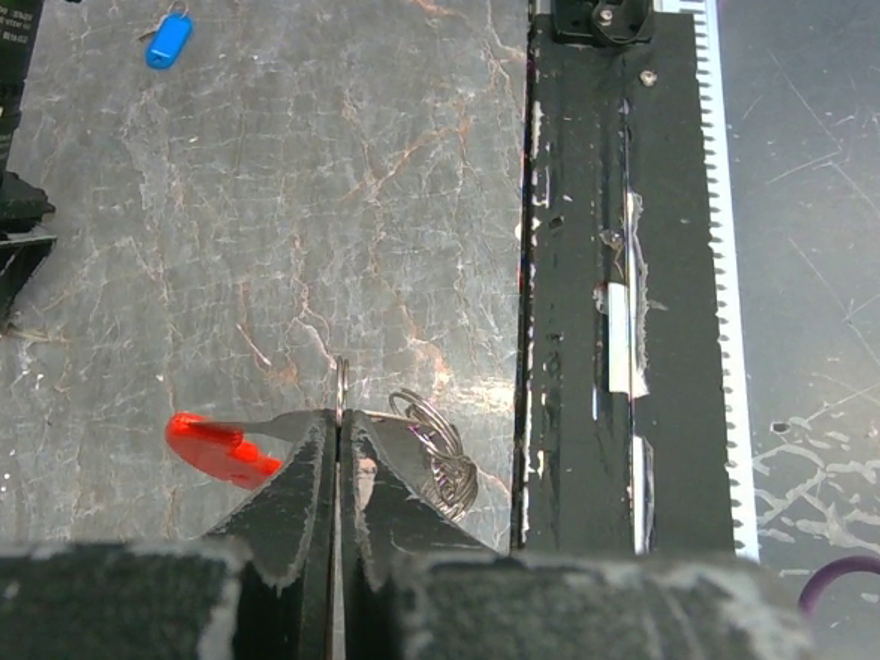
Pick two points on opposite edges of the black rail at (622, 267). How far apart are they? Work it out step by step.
Physical size ~ 13.2 cm
Opposite edges: (519, 265), (735, 271)
Size in pixels = sqrt((735 - 519)**2 + (271 - 265)**2) = 216 px
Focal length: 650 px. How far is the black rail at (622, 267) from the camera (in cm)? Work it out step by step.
Distance = focal length * physical size / size in pixels = 650 * 13.2 / 216 = 39.7 cm
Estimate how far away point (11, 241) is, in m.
0.34
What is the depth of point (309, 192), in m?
0.43
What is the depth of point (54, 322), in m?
0.40
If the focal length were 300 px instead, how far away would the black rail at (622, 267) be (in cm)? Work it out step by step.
Distance = focal length * physical size / size in pixels = 300 * 13.2 / 216 = 18.3 cm
